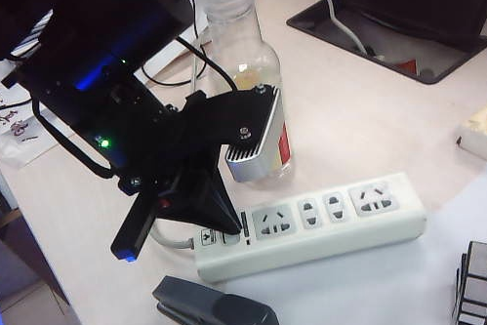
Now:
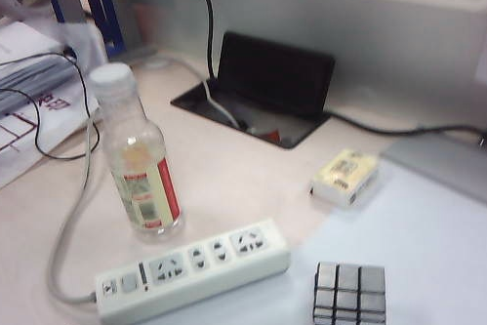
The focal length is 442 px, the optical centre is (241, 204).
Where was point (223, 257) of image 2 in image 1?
[339, 214]
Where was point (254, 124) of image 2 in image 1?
[384, 51]
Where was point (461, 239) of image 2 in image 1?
out of view
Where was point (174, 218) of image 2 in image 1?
[283, 161]
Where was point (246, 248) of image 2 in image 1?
[369, 206]
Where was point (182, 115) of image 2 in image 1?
[300, 38]
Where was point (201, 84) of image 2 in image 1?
[324, 0]
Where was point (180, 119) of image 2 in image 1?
[297, 42]
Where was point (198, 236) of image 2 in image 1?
[310, 186]
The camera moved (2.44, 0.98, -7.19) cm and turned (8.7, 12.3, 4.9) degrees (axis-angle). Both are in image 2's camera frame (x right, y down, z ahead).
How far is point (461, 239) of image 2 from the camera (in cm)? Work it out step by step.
Same point in image 1: out of view, so can't triangulate
Depth ≈ 48.4 cm
